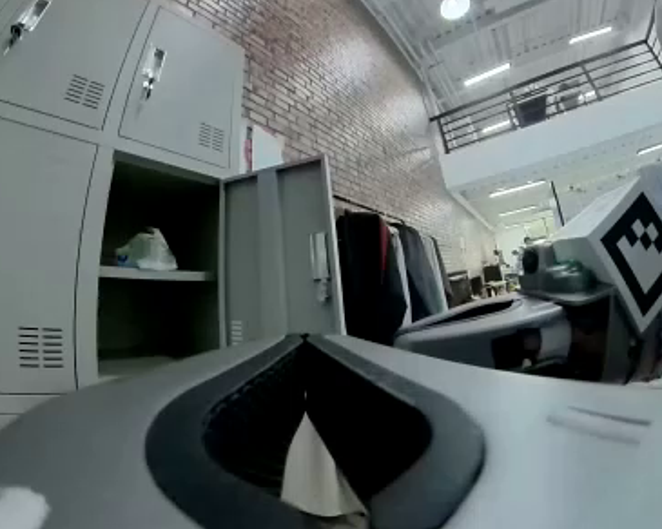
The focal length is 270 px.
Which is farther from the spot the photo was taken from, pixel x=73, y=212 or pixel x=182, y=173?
pixel x=182, y=173
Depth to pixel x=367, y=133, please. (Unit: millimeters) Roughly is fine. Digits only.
2288
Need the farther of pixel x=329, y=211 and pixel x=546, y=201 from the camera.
pixel x=546, y=201
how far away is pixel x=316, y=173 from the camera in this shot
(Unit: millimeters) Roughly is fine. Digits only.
516
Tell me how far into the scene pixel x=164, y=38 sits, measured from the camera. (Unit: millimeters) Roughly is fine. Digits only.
440
